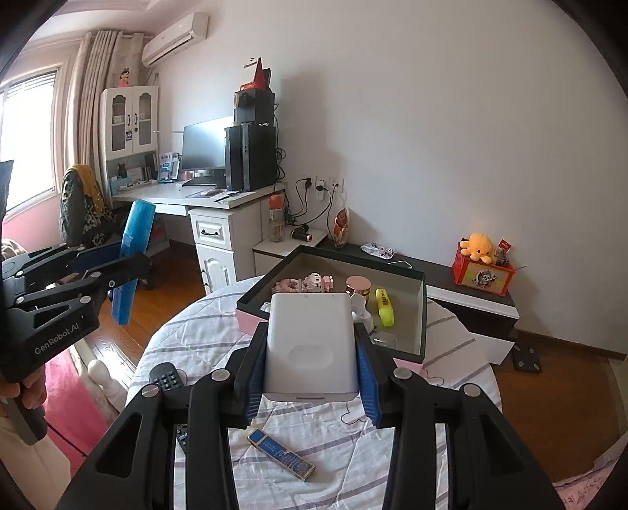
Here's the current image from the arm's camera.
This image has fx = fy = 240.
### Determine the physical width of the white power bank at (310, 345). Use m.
I'd put it at 0.037 m.

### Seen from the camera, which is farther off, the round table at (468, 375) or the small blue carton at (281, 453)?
I'd go with the round table.

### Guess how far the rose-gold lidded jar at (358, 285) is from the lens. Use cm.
The depth is 40.3 cm.

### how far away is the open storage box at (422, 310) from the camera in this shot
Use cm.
I'd say 36.3 cm.

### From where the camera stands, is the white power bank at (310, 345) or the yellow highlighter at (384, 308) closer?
The white power bank, it seems.

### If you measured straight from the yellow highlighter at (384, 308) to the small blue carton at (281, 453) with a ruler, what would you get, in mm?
approx 289 mm

